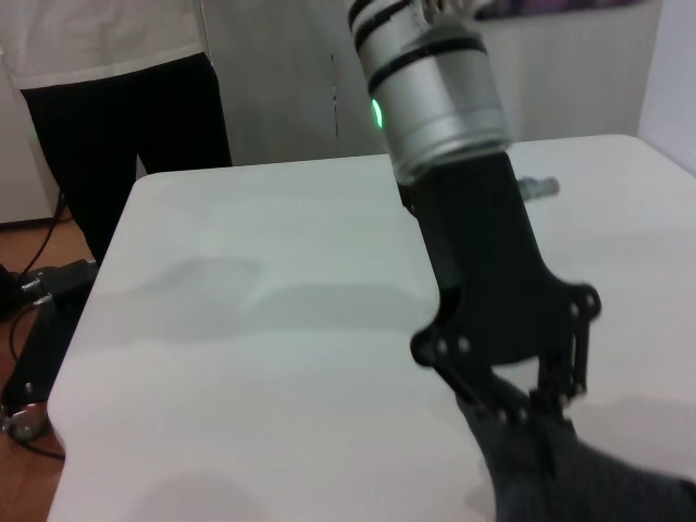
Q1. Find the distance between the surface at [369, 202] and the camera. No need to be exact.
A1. About 0.65 m

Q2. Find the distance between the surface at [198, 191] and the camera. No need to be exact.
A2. About 0.68 m

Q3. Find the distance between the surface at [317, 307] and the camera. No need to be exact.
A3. About 0.50 m

